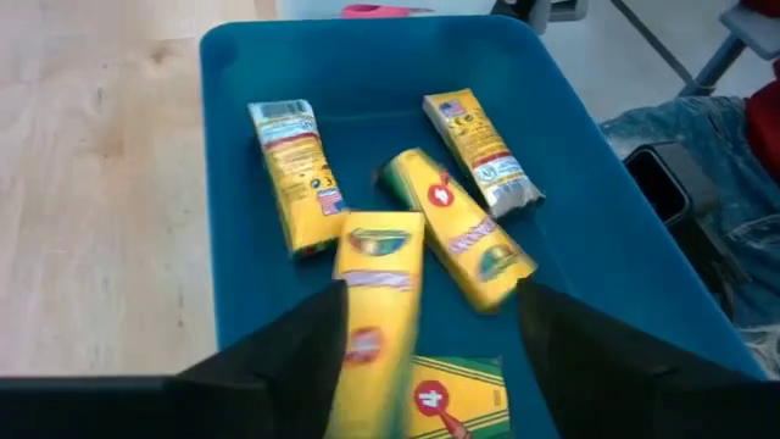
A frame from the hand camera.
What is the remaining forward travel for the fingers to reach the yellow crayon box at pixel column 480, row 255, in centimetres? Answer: Close to 9.1 cm.
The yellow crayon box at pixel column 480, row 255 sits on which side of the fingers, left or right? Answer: My answer: right.
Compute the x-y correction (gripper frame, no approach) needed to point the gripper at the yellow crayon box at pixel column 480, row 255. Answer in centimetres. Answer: Move the gripper 3.5 cm right and 3.0 cm down.
